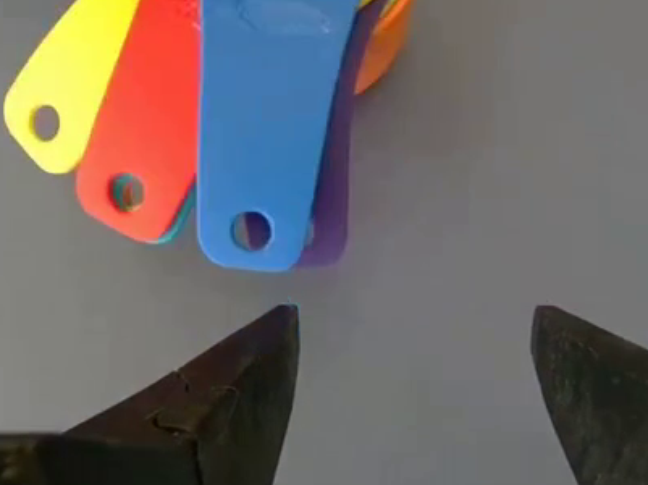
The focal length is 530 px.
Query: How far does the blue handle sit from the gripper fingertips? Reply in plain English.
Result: 3.5 inches from the fingertips.
